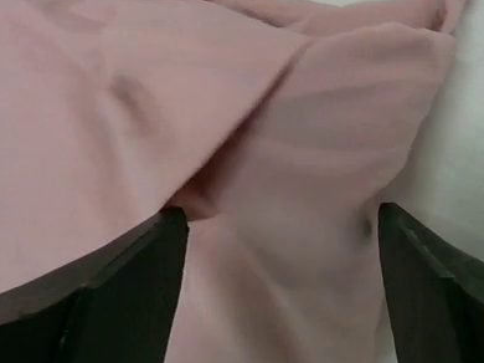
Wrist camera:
> how far ahead of the gripper tips is the trousers seen at (86, 98) along its axis
Answer in metres.
0.089 m
> Align with the trousers seen at (86, 98): left or right?
Left
